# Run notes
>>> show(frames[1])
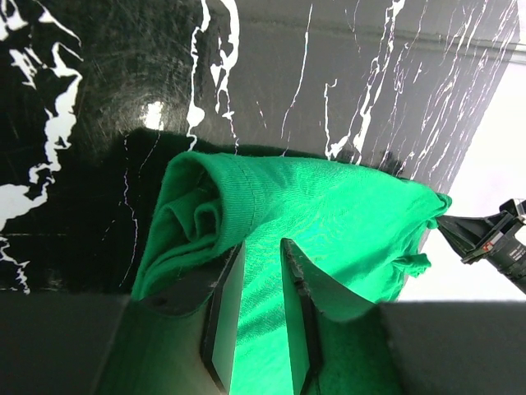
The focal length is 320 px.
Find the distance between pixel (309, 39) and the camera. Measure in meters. approx. 0.133 metres
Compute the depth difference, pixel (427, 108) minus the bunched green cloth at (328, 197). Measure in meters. approx. 0.098 metres
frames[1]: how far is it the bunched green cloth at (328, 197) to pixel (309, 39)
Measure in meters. approx. 0.102 metres
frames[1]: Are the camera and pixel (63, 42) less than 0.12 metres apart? yep
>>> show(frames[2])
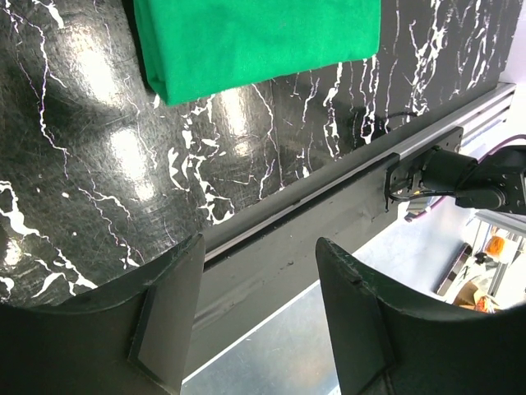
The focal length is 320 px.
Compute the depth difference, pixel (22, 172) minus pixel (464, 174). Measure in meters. approx. -0.241 metres
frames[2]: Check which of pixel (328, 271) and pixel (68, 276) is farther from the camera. pixel (68, 276)
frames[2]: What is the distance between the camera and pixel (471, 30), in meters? approx. 0.446 metres
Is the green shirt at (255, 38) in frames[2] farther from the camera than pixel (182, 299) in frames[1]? yep
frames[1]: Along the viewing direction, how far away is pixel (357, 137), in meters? approx. 0.212 metres
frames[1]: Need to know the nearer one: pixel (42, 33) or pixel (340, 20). pixel (42, 33)
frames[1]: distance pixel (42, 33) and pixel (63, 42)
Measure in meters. approx. 0.004 metres
